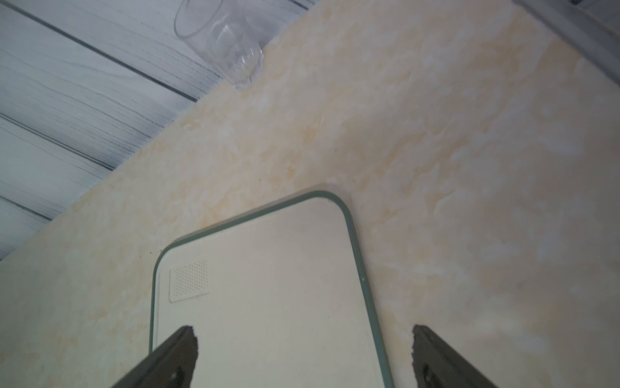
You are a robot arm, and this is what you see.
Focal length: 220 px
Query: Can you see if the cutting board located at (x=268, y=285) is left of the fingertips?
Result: yep
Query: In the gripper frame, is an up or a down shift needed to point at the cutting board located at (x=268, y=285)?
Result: The gripper should go down.
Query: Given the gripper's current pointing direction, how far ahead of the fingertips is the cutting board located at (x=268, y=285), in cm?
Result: About 11.1 cm, forward only.
